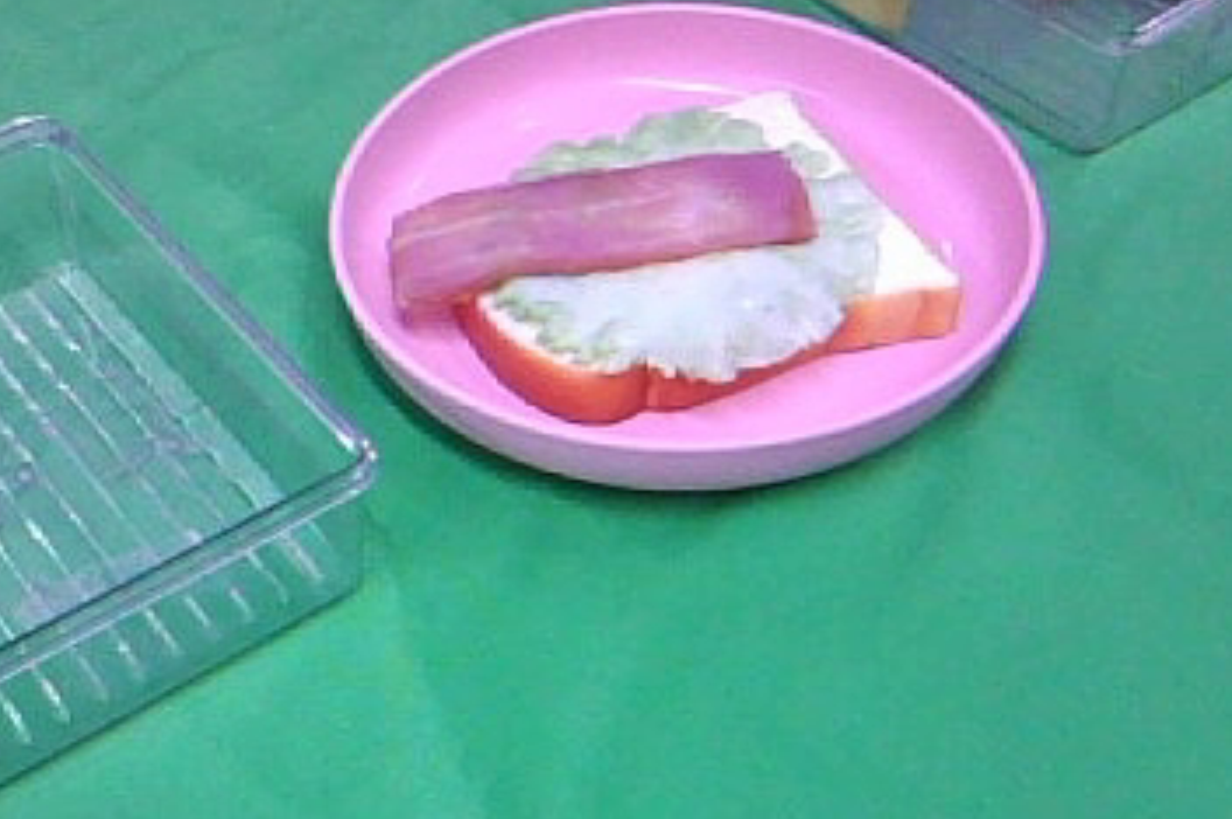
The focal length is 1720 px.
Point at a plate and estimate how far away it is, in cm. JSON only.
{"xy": [561, 78], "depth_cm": 58.2}
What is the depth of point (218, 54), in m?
0.64
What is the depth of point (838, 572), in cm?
46.2
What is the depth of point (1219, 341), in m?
0.51
